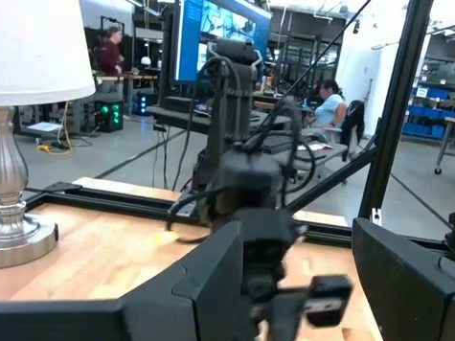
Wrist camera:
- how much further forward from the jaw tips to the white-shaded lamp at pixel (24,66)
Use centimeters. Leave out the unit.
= 30.7
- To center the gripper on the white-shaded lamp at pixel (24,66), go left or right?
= left
